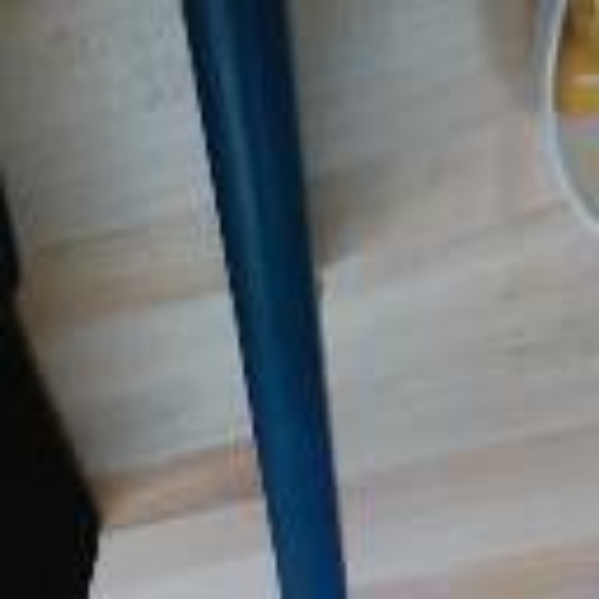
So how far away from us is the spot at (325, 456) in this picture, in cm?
Roughly 14.0cm.
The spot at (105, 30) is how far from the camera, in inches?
Roughly 9.4in.
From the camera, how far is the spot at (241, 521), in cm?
Roughly 35.7cm.
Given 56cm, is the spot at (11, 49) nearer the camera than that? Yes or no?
Yes.
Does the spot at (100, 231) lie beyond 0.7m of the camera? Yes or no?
No.
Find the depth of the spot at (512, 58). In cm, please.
Roughly 25.1cm.
